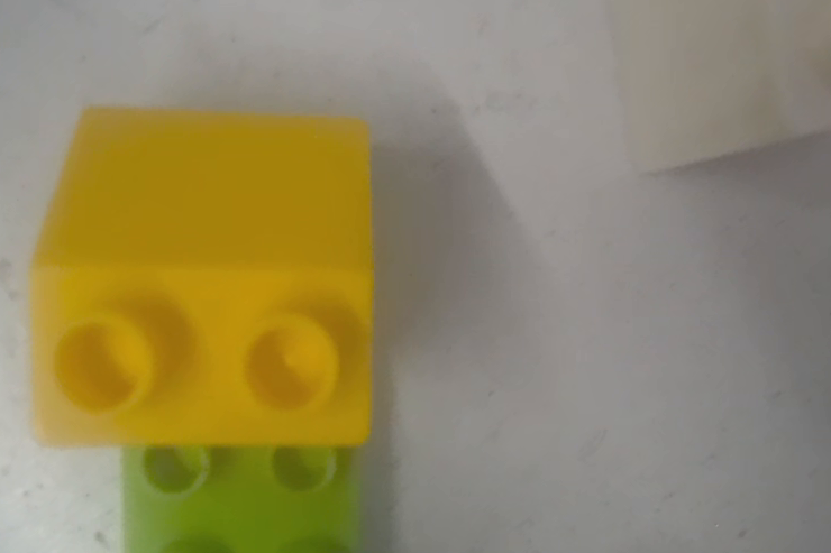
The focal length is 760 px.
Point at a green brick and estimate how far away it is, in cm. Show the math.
Location: (240, 517)
Opposite edges: (123, 541), (357, 537)
Size in pixels = sqrt((357 - 123)**2 + (541 - 537)**2) = 234 px
Actual size ~ 2.9 cm
Depth = focal length * actual size / size in pixels = 760 * 2.9 / 234 = 9.4 cm
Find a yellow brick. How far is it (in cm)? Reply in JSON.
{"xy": [203, 250], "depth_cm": 7.6}
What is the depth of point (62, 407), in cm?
7.3
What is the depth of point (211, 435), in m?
0.077
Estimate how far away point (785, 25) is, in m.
0.074
